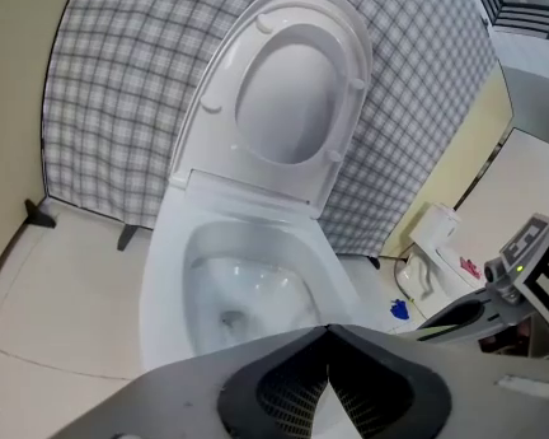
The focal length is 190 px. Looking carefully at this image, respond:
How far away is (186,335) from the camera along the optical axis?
185 mm

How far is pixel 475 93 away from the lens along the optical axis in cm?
64.2

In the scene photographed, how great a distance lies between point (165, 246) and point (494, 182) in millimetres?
2204

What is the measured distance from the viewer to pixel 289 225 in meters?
0.451

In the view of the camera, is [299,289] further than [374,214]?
No

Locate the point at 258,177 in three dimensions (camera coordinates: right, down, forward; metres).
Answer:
(-0.037, -0.095, 0.437)

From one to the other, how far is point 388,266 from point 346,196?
0.866 meters

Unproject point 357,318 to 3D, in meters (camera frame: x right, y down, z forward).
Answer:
(0.138, 0.174, 0.287)

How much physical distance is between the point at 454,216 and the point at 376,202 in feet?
1.944

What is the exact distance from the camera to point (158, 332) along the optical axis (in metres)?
0.173

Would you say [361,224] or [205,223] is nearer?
[205,223]

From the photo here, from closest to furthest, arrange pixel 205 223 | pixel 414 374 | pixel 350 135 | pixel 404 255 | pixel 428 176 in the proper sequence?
1. pixel 414 374
2. pixel 205 223
3. pixel 350 135
4. pixel 428 176
5. pixel 404 255

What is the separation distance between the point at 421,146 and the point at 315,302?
3.271 ft

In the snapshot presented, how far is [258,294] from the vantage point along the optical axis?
491 millimetres

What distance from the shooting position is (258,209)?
43.5cm

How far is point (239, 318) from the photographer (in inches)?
19.91

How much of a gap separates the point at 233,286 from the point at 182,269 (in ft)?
0.802

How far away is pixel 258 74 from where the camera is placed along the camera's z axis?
1.241 ft

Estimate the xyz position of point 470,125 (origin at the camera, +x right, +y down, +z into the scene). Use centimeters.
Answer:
(123.4, -64.6, 77.3)

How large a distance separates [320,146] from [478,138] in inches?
57.03

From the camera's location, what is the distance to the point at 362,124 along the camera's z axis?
68.2 cm

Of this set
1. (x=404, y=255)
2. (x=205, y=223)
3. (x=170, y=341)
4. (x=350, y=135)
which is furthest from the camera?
(x=404, y=255)

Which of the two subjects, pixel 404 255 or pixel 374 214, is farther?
pixel 404 255
